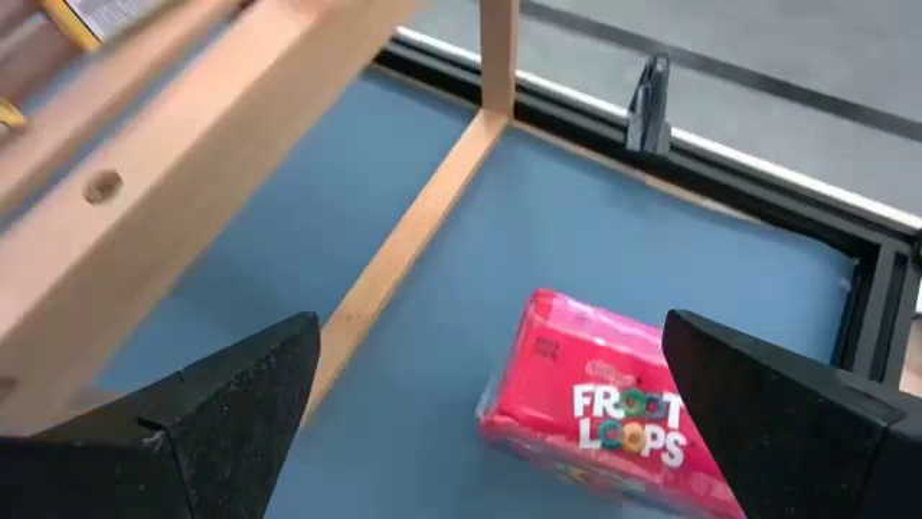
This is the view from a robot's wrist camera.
[request] I'm trying to aim at the red cereal box at (581, 408) — tell me the sideways and up/down shift. Give it in centimetres.
[reply] 2.3 cm to the right and 2.7 cm down
[request] how far ahead along the gripper direction is the red cereal box at (581, 408)
Give it in centimetres.
[reply] 0.7 cm
